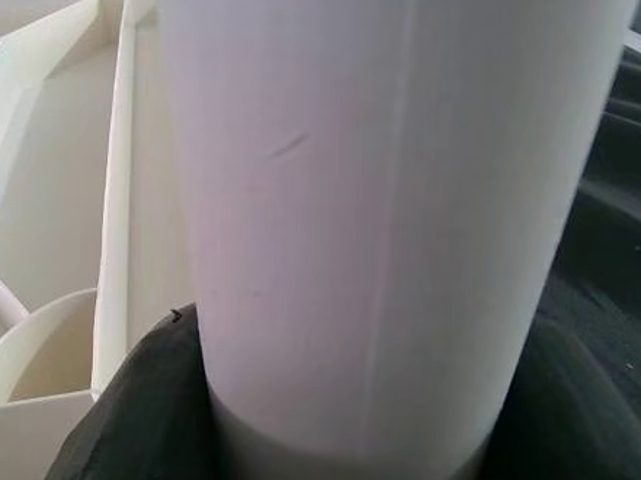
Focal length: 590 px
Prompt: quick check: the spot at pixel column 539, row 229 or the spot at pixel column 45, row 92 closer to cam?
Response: spot at pixel column 539, row 229

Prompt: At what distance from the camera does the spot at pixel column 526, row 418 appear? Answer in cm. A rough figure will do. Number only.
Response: 6

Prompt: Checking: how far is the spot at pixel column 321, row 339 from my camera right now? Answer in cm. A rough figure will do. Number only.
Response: 5

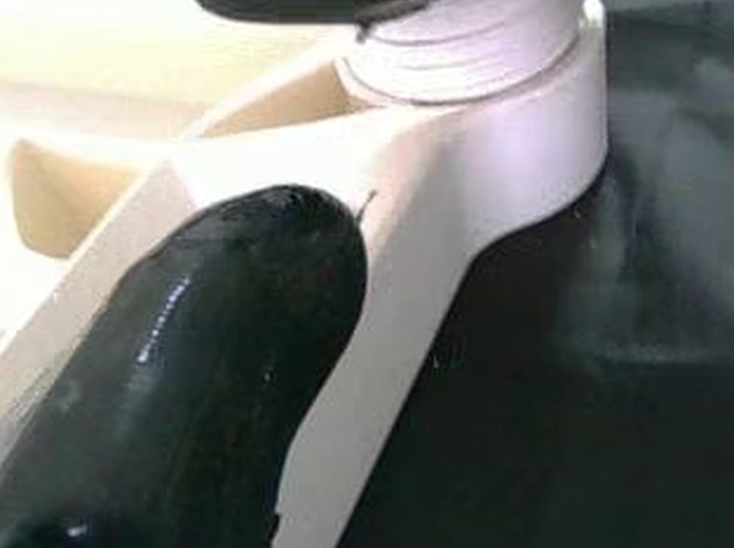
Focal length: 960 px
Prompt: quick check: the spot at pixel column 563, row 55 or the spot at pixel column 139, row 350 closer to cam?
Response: spot at pixel column 139, row 350

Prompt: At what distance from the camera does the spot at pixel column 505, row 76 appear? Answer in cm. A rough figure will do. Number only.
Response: 18

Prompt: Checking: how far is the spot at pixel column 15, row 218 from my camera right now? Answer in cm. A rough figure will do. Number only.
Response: 20

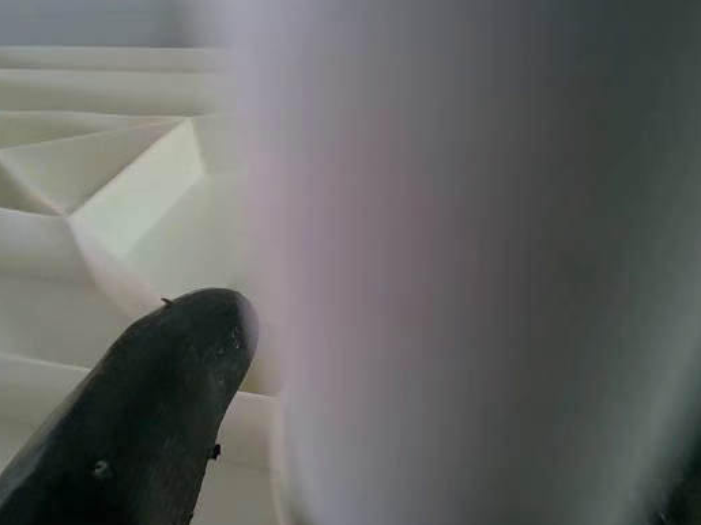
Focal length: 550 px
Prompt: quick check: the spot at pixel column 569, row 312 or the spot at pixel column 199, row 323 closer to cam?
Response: spot at pixel column 569, row 312

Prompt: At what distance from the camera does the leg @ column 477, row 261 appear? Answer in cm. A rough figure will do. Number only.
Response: 6

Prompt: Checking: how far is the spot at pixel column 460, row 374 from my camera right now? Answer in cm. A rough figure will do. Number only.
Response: 6

